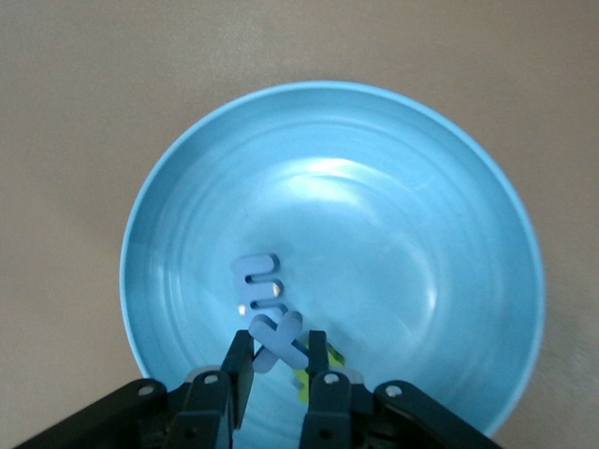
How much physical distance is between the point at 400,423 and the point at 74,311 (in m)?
0.206

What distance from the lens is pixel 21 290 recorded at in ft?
0.739

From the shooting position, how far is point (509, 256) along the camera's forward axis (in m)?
0.158

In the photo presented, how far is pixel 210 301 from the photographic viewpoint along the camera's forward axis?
7.78 inches

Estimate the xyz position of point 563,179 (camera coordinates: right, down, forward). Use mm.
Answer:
(122, -23, 168)

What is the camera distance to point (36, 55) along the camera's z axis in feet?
0.676

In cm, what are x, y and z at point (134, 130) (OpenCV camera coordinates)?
(-9.4, -5.5, 20.1)

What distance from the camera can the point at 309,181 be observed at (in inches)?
7.23

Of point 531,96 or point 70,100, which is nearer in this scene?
point 531,96

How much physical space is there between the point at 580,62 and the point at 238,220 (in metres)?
0.176

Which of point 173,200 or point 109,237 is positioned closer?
point 173,200

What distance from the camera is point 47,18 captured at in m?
0.203

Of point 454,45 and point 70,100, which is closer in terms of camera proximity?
point 454,45

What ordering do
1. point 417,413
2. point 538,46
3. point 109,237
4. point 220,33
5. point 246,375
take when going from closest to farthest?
point 417,413 < point 246,375 < point 538,46 < point 220,33 < point 109,237

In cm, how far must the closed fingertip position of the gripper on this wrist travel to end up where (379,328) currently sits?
5.5

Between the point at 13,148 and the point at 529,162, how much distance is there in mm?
284

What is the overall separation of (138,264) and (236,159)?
7.4 cm

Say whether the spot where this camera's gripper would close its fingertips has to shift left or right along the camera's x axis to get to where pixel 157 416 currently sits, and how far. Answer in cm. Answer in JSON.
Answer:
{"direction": "left", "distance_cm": 3.3}

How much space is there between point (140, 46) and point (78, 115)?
0.178 ft

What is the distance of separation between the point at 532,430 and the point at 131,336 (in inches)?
8.23

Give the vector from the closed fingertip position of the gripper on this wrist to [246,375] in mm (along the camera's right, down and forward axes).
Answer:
(-12, -4, -21)

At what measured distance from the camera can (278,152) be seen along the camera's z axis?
0.589 feet

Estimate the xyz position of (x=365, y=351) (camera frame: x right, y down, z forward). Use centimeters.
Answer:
(3.2, 6.3, 18.6)

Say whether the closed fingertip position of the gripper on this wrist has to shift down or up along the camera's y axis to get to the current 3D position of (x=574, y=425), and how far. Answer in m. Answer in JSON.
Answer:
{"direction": "down", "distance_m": 0.035}

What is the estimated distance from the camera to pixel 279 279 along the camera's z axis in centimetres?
19.1

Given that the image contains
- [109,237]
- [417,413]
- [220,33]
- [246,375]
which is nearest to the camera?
[417,413]

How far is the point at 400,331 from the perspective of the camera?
0.600ft
